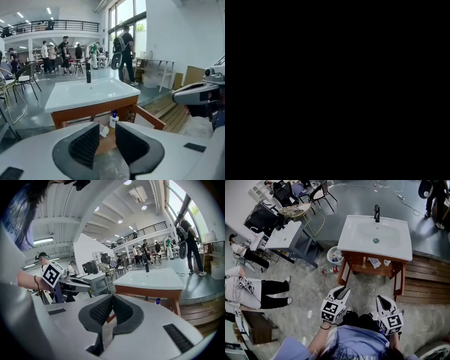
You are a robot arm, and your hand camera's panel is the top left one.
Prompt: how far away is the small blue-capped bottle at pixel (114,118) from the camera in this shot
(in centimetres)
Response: Its depth is about 64.9 cm.

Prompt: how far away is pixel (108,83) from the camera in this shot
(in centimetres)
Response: Its depth is about 72.7 cm.

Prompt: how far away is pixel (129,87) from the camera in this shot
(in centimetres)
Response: Its depth is about 63.7 cm.

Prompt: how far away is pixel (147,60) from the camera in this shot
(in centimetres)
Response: Its depth is about 240.3 cm.

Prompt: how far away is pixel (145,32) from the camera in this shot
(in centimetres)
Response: Its depth is about 264.2 cm.

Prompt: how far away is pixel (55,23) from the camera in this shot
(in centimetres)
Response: Its depth is about 347.3 cm.

